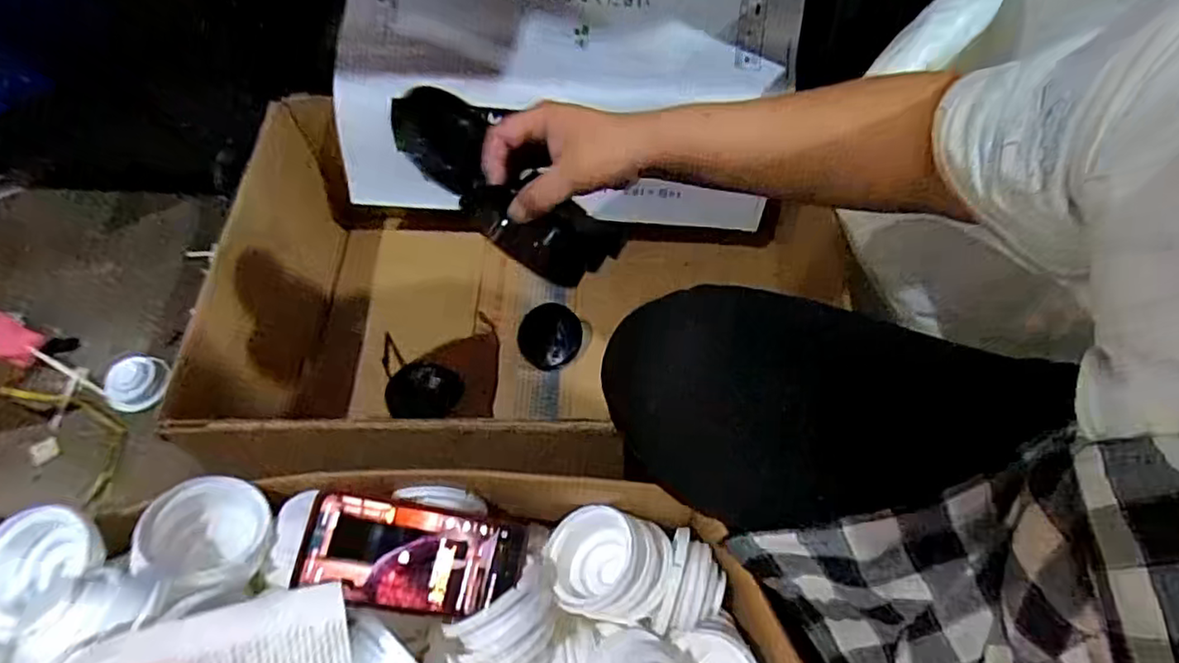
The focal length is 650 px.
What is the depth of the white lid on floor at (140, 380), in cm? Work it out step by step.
Edge pixels: (103, 384), (168, 384)
Real size ≈ 9.1 cm
Size in the image = 168 − 103 = 65 px
Depth = focal length × real size / size in the image = 650 × 9.1 / 65 = 91.0 cm
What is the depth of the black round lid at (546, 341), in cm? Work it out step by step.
Edge pixels: (550, 302), (550, 371)
Real size ≈ 9.8 cm
Size in the image = 371 − 302 = 69 px
Depth = focal length × real size / size in the image = 650 × 9.8 / 69 = 92.3 cm
